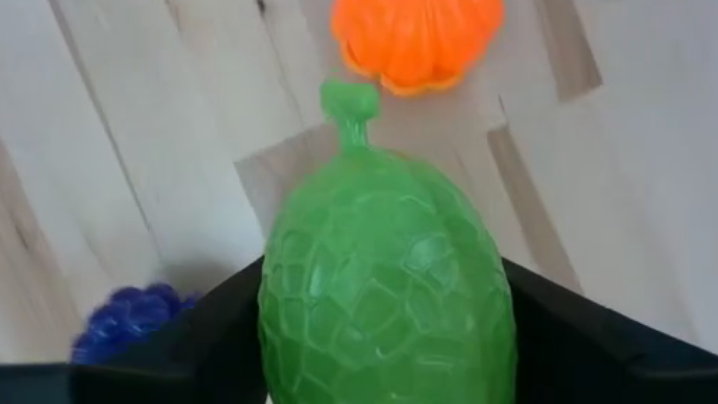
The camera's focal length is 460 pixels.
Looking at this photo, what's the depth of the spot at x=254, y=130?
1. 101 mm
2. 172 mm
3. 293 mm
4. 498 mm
2
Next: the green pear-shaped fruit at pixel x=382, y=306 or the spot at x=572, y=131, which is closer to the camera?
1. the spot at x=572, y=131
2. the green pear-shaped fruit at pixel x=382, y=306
2
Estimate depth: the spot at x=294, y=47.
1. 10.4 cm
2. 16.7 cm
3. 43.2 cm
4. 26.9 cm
2
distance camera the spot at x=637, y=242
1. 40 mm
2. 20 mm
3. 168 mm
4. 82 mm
3
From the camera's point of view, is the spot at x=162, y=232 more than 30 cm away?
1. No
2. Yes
1
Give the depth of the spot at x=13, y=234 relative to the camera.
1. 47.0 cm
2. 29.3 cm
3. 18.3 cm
3
